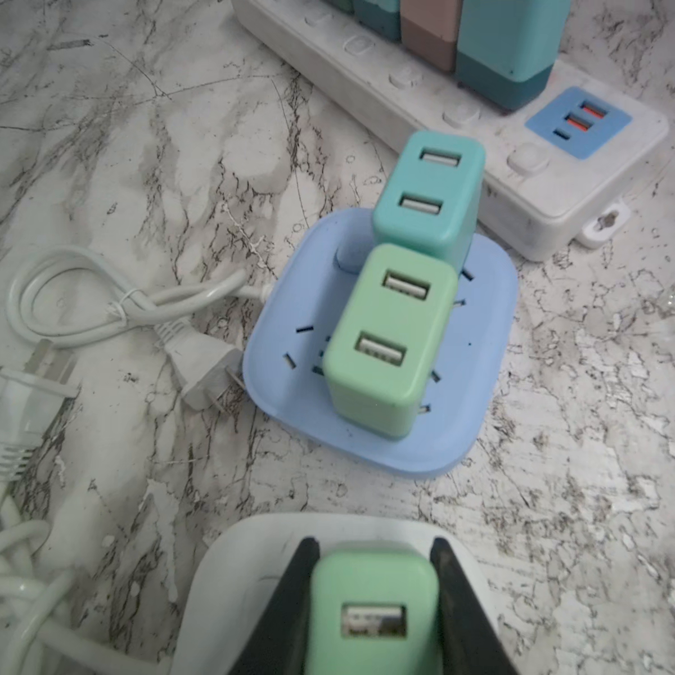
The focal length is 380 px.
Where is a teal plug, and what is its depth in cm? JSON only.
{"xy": [427, 207], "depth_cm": 10.1}
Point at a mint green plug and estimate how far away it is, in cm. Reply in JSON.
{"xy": [390, 331], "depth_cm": 8.7}
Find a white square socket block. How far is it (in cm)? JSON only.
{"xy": [551, 195], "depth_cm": 14.5}
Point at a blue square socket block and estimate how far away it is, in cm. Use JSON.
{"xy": [307, 301], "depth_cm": 12.6}
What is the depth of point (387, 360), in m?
0.086
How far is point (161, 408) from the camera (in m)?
0.156
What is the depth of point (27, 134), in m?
0.227
